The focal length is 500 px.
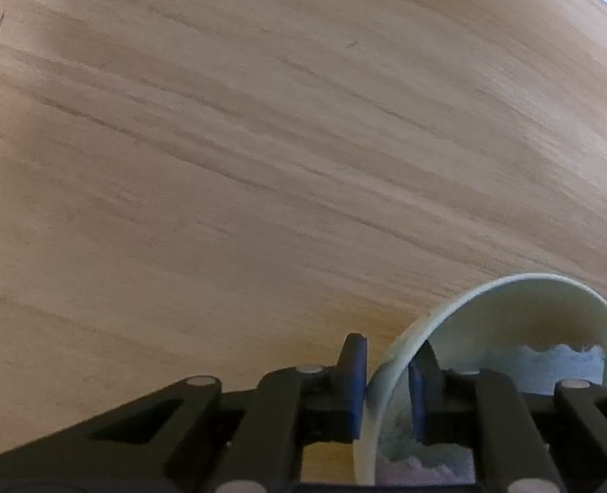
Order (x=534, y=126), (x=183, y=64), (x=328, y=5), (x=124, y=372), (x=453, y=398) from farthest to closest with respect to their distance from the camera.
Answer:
(x=534, y=126) → (x=328, y=5) → (x=183, y=64) → (x=124, y=372) → (x=453, y=398)

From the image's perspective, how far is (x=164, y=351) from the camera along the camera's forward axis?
0.564ft

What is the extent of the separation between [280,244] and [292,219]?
0.011 meters

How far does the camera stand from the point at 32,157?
166 millimetres

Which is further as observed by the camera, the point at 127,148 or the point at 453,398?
the point at 127,148

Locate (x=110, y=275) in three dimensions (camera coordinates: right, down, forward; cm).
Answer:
(-7.0, 1.1, 17.0)

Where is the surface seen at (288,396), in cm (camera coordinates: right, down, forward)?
(-0.3, 2.8, 8.9)

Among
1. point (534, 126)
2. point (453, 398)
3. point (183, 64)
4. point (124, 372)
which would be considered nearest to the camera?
point (453, 398)

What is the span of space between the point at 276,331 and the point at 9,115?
134 millimetres

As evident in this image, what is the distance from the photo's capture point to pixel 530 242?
226 mm

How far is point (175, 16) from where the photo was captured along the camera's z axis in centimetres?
18.9

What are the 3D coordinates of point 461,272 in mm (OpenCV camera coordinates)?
(69, 12, 211)

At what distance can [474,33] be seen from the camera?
0.235 m

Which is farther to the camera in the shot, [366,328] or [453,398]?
[366,328]

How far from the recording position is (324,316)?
0.628ft

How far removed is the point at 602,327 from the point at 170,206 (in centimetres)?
16.2

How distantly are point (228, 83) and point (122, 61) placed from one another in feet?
0.148

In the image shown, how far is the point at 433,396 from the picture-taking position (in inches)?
3.79

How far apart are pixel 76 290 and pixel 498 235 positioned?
0.600 ft

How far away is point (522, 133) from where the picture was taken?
0.770 ft

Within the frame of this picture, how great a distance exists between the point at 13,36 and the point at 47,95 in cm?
3.4

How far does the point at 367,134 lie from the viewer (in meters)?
0.208

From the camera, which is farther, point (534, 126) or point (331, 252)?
point (534, 126)
